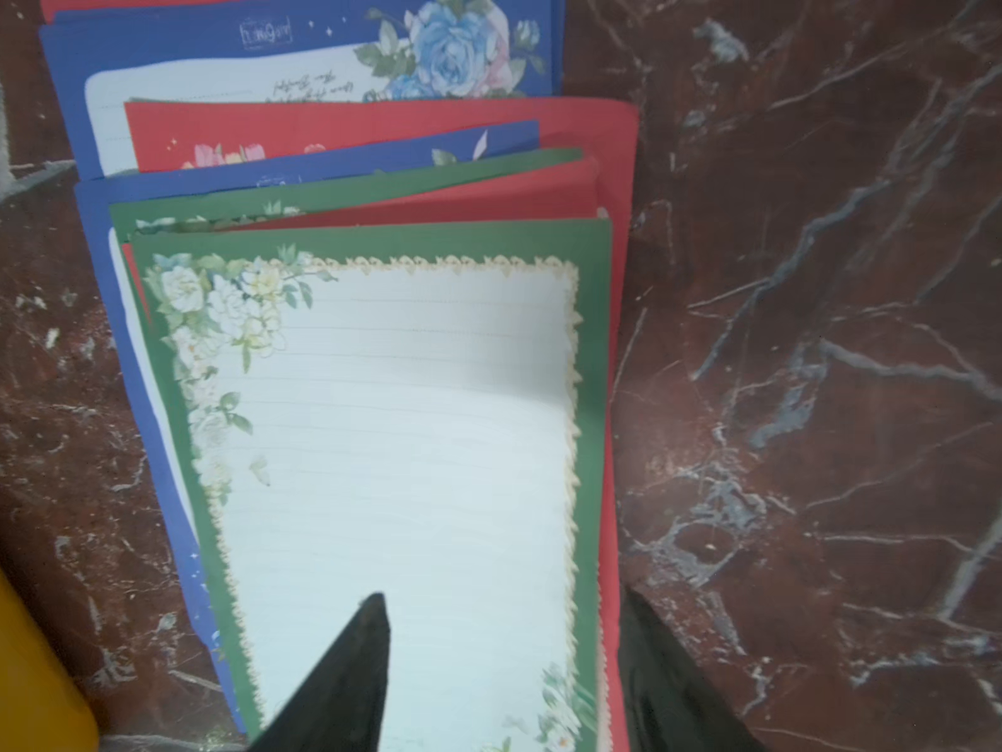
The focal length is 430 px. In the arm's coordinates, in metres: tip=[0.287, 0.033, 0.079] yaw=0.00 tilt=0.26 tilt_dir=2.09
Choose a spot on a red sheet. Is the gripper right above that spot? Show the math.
Red sheet: at (594, 124)
Going straight down, the gripper lands at: (527, 475)
Error right in the picture ≈ 0.018 m
Error up in the picture ≈ 0.108 m
Picture right, in the arm's axes = (cos(yaw), sin(yaw)) = (cos(0.00), sin(0.00)) = (1.000, 0.000)
Picture up, in the arm's axes = (-sin(yaw), cos(yaw)) = (0.000, 1.000)
Move = error right × picture right + error up × picture up = 0.018 × (1.000, 0.000) + 0.108 × (0.000, 1.000) = (0.018, 0.108) m
Target = tip + move = (0.287, 0.033) + (0.018, 0.108) = (0.305, 0.141) m
Distance to move = √(0.018² + 0.108²) = 0.109 m
Lined up (within 0.02 m)? 0.109 ≥ 0.02, so no
